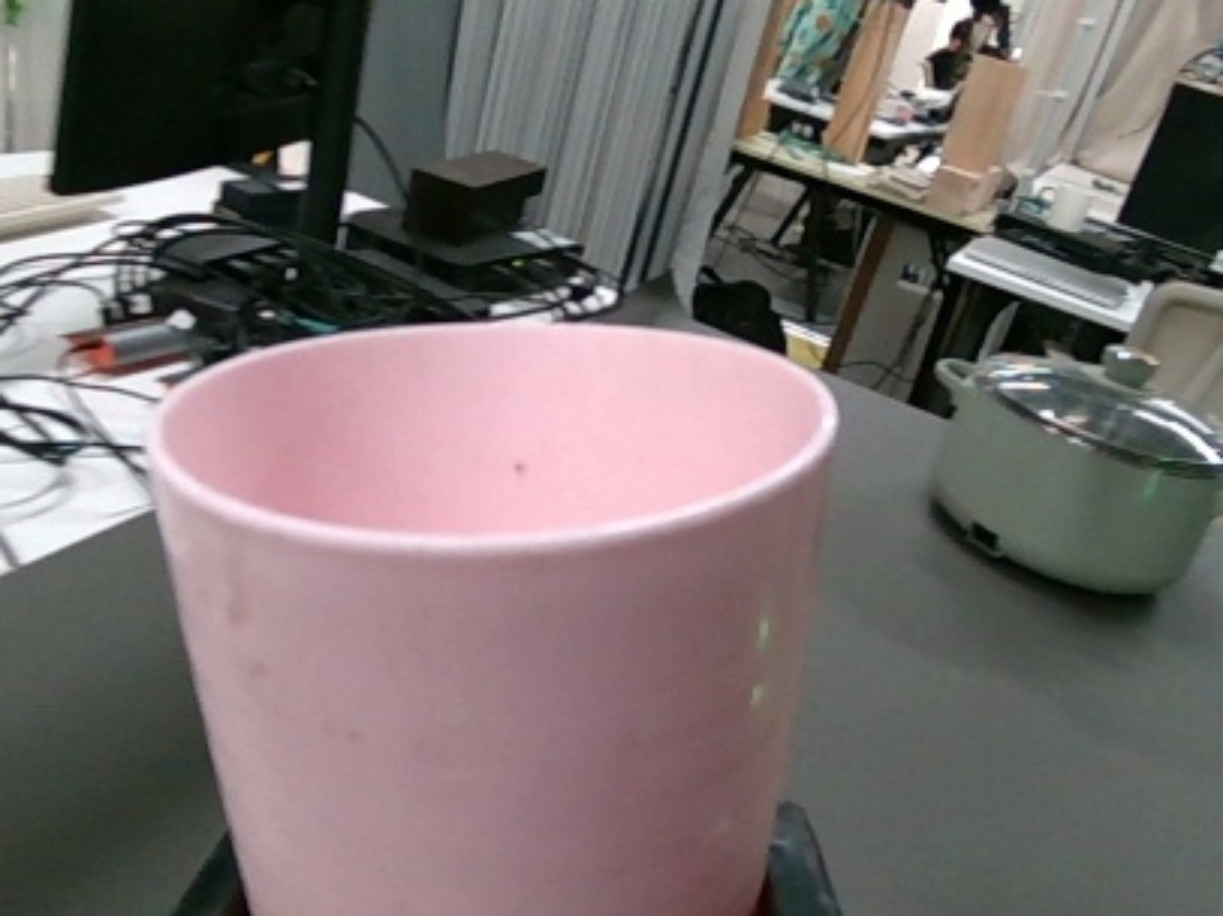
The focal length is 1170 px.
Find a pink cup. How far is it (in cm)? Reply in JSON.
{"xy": [498, 564], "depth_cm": 9.2}
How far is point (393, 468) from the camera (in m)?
0.148
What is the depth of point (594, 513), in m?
0.153
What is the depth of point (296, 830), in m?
0.111
